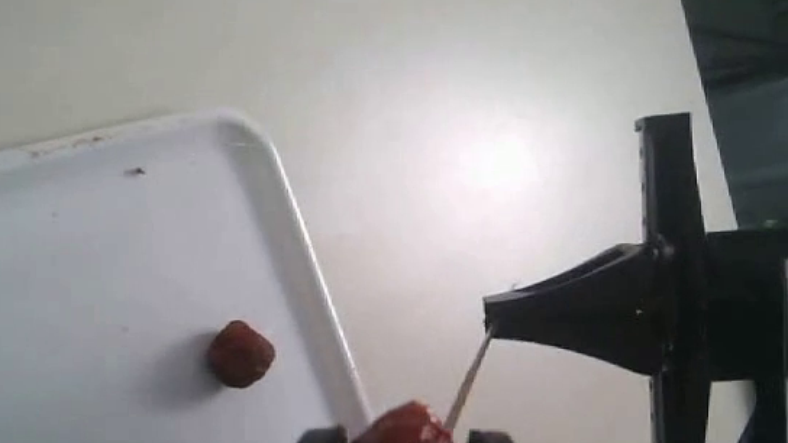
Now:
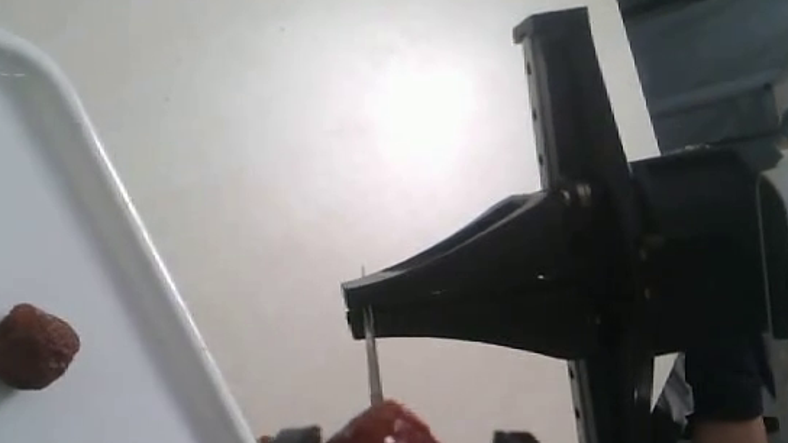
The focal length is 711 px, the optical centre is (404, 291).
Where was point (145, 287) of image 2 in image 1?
[316, 315]
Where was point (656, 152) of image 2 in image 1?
[733, 225]
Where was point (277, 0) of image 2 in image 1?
[423, 87]
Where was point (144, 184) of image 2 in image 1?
[319, 233]
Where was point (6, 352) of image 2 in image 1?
[228, 356]
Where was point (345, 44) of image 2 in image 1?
[472, 123]
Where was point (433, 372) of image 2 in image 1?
[529, 412]
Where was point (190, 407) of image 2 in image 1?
[340, 417]
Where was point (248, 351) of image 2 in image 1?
[384, 375]
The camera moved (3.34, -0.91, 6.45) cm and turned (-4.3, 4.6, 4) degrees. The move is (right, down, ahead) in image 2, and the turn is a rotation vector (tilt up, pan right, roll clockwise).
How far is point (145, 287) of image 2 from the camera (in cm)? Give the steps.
Same point in image 1: (316, 315)
Lens distortion: small
Without the rotation = (316, 315) rotated by (4.3, -4.6, -4) degrees = (257, 270)
Disparity in x = 257 - 145 = 112 px
Pixels from centre = 257 - 404 = -147 px
Depth = (focal length * move right - pixels from centre * move ahead) / disparity = (711 * 3.34 - (-147) * 6.45) / 112 = (2374.74 - (-948.15)) / 112 = 3322.89 / 112 = 29.7 cm
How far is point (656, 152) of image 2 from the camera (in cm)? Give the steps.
Same point in image 1: (733, 225)
Lens distortion: small
Without the rotation = (733, 225) rotated by (4.3, -4.6, -4) degrees = (662, 153)
Disparity in x = 662 - 656 = 6 px, too small to triangulate
Depth ≈ 82.3 cm
